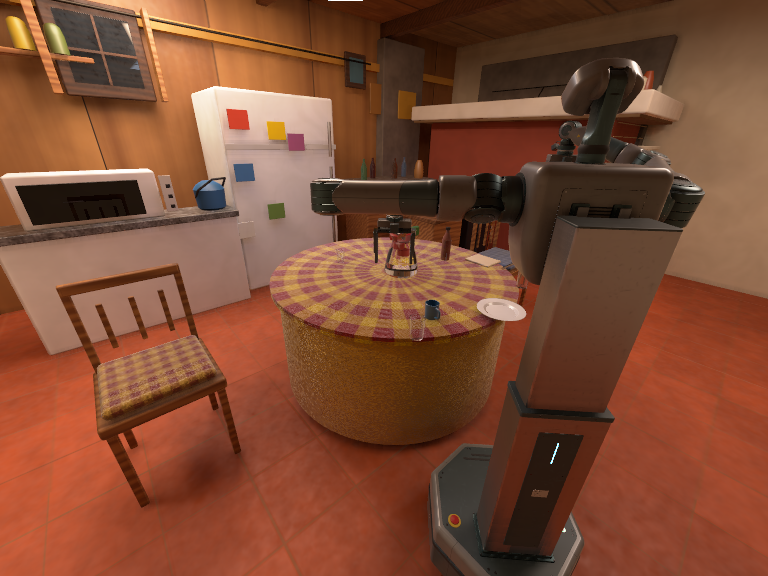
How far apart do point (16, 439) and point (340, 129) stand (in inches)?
177.08

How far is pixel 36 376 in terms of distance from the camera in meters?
2.226

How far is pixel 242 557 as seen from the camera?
4.253 ft

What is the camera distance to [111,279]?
1.427 m

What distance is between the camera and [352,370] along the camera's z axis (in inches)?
60.98

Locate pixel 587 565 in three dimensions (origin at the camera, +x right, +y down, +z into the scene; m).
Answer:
(0.839, 1.144, 1.296)

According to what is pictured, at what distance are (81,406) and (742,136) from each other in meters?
6.481

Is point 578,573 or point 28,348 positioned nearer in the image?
point 578,573

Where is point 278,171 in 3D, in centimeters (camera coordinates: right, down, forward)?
(-109.7, -121.2, 327.0)

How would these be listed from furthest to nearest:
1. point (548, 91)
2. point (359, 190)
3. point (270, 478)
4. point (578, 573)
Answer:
point (548, 91) > point (270, 478) > point (578, 573) > point (359, 190)

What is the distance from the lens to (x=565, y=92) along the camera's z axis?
0.753 meters

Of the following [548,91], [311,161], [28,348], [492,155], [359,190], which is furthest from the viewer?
[548,91]

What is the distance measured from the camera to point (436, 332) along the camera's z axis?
1.431 meters

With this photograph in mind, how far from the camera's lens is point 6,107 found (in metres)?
2.592

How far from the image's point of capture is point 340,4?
12.672ft

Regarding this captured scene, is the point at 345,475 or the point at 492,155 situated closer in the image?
the point at 345,475

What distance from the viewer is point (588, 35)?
13.710 ft

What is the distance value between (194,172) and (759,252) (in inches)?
256.09

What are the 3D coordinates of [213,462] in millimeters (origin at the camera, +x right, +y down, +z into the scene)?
(-906, 927, 1670)

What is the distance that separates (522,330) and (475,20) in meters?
4.259

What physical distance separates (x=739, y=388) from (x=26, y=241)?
508.4 cm

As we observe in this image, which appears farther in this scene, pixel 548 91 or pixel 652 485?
pixel 548 91

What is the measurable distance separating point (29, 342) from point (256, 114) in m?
2.720
